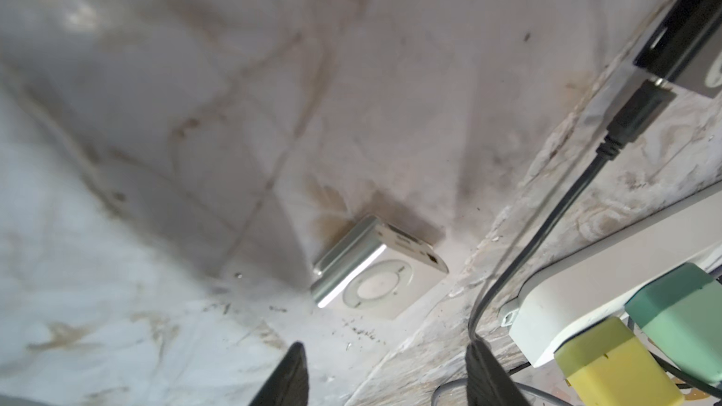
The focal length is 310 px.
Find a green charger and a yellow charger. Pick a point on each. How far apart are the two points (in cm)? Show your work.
Green charger: pixel (711, 335), depth ~ 16.3 cm
Yellow charger: pixel (630, 394), depth ~ 17.3 cm
Gap in the image plane ~ 4.9 cm
Depth gap = 17.3 - 16.3 = 1.0 cm
Straight-line distance = sqrt(gap in the image plane**2 + depth gap**2) = sqrt(4.9**2 + 1.0**2) = 5.0 cm
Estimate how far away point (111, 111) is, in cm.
5.3
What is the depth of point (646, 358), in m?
0.182
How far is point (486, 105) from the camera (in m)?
0.085
